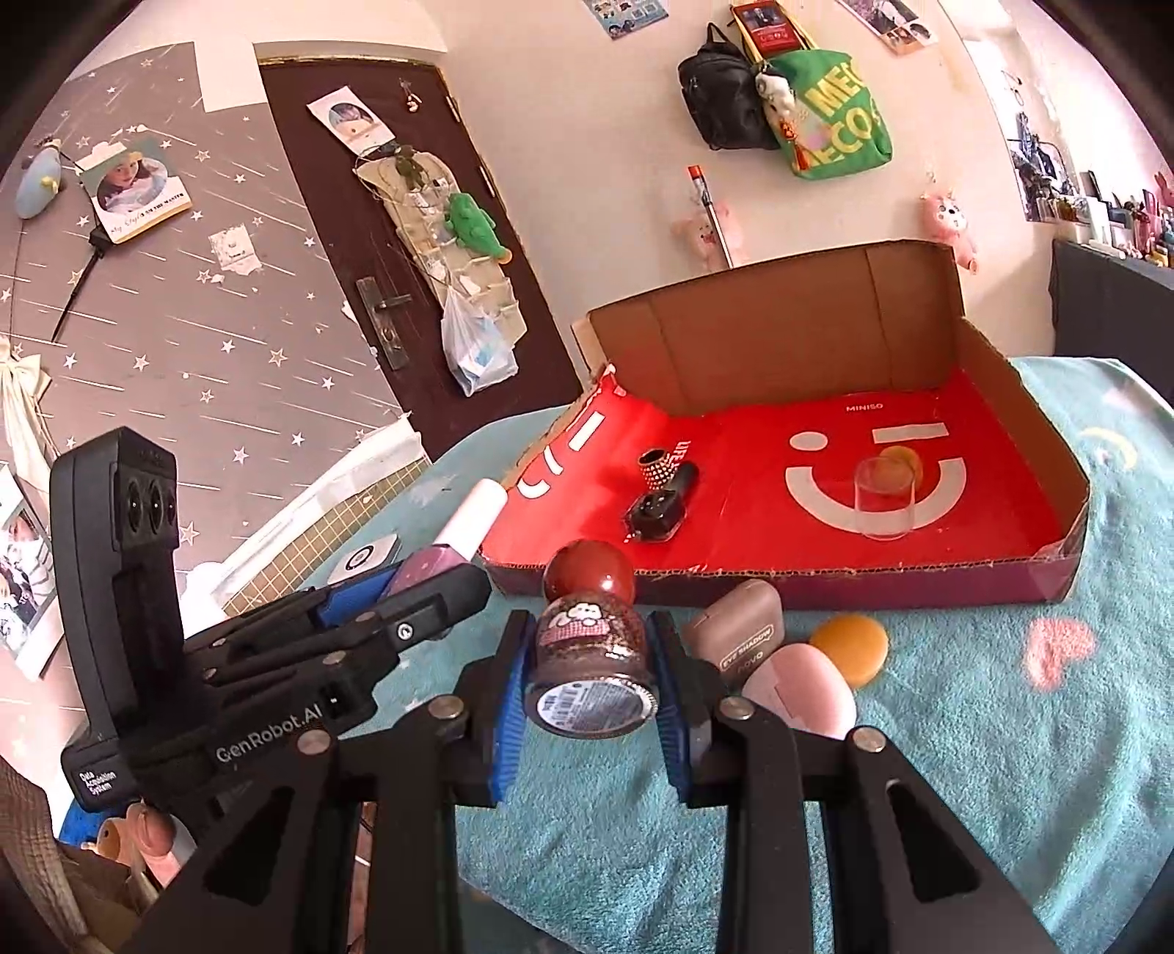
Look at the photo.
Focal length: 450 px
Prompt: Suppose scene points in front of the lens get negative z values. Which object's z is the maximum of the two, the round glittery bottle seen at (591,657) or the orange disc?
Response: the round glittery bottle

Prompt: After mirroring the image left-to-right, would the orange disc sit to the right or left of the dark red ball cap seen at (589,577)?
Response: left

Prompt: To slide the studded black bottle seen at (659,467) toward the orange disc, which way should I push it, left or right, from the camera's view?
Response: right

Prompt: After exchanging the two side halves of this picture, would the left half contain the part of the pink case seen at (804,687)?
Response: yes

